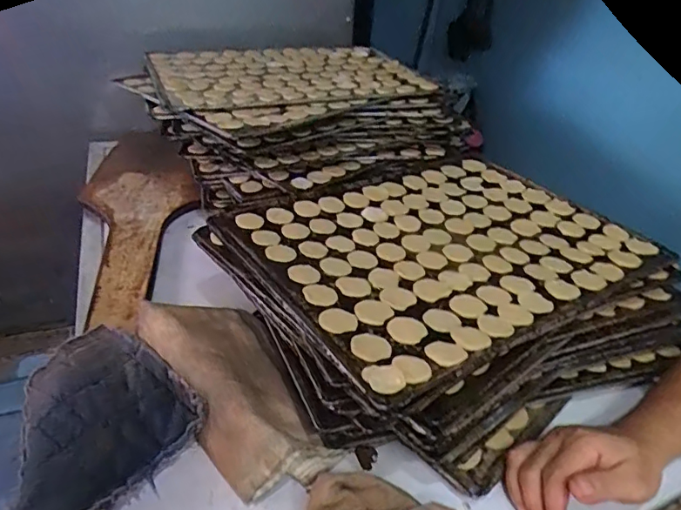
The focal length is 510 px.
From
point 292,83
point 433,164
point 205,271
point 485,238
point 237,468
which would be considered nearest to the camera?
point 237,468

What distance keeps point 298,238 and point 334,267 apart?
6.7 centimetres

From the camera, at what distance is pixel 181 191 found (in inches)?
33.68

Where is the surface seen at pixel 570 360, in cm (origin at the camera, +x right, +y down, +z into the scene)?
(23.7, 10.9, 52.4)

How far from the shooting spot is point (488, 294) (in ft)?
1.659

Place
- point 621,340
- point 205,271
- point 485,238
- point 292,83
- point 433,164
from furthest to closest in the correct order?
point 292,83 → point 433,164 → point 205,271 → point 485,238 → point 621,340

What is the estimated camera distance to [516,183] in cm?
74.8

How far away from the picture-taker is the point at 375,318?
0.459m

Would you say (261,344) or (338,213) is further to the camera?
(338,213)

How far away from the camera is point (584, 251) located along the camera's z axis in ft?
1.957

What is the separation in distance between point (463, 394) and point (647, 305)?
0.950ft

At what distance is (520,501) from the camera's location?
44.0cm

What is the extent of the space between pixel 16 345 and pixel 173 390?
958 mm

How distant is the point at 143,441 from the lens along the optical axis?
435 millimetres

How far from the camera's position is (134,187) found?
33.89 inches

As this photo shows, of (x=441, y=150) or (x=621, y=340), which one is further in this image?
(x=441, y=150)

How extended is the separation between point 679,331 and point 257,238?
510mm

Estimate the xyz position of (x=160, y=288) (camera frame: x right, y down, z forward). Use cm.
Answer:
(-24.0, 4.5, 67.9)

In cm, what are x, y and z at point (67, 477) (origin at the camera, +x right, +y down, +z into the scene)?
(-21.1, 17.2, 39.2)

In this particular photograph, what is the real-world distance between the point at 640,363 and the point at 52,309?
1.301 meters

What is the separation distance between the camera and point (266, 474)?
42.3cm

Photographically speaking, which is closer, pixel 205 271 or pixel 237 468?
pixel 237 468

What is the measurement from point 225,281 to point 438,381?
39.8 cm
